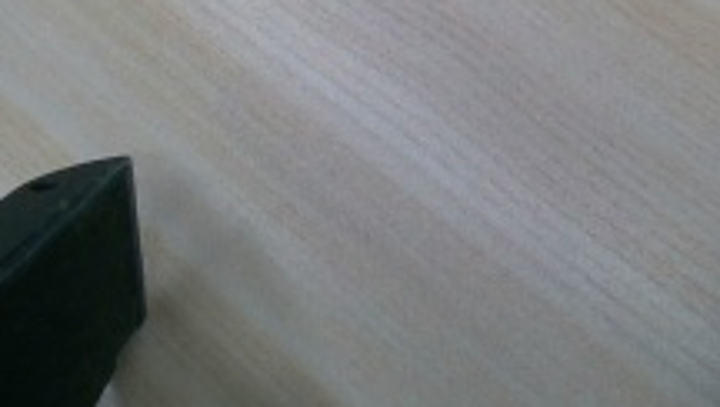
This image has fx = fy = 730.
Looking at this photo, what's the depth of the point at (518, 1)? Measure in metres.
It's roughly 0.117 m from the lens.
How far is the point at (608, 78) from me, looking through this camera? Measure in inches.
The point at (608, 78) sits about 4.3 in away.
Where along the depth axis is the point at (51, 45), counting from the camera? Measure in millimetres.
I'd say 120 mm.
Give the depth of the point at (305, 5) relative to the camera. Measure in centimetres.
11.9 cm.
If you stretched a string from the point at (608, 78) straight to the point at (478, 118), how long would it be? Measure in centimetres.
Straight line: 2.2 cm.
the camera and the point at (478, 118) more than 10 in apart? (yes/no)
No
